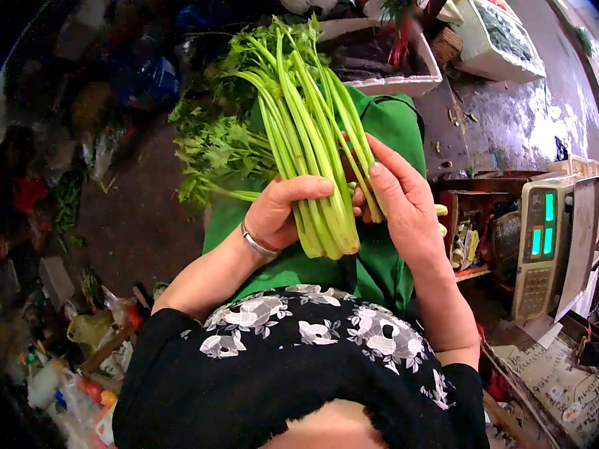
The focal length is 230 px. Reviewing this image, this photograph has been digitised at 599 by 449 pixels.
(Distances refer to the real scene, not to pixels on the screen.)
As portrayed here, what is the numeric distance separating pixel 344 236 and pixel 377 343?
112 millimetres

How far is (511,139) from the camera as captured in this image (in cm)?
77.4

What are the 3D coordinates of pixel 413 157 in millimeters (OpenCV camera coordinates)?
(166, -98, 297)

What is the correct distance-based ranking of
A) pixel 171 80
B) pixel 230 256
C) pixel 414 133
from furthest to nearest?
1. pixel 171 80
2. pixel 414 133
3. pixel 230 256

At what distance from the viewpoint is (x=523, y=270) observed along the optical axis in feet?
1.00

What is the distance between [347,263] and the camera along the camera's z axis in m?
0.31

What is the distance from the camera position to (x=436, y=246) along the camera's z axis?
0.19 m

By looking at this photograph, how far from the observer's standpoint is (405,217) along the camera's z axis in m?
0.19

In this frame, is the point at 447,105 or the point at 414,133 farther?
the point at 447,105

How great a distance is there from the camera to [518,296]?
0.32 metres

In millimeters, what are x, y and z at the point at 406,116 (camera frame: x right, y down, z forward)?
(166, -172, 305)

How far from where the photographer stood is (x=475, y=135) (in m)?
0.80

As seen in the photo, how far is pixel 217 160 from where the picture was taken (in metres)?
0.29

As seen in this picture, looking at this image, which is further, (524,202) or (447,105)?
(447,105)

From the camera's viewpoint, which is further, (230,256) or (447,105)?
(447,105)

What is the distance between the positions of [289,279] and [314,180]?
5.39 inches

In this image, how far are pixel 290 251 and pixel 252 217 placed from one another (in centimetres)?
8.1

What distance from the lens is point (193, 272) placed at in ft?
0.90

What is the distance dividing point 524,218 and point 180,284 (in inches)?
24.12

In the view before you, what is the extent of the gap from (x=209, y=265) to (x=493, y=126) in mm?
1310

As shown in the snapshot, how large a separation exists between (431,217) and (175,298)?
1.065 feet

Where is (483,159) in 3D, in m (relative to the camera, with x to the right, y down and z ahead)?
(0.890, -0.324, 0.820)

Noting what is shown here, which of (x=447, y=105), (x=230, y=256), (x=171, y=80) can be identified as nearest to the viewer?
(x=230, y=256)
